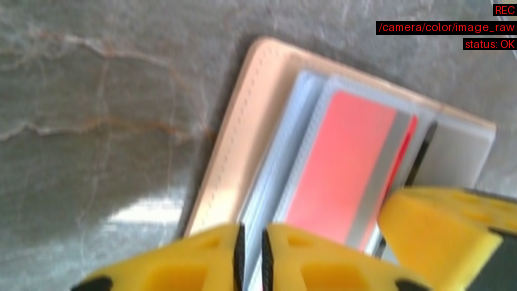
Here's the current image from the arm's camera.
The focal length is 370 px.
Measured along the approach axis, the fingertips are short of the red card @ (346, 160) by 40 mm.
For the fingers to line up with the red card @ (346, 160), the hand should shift 33 mm right.
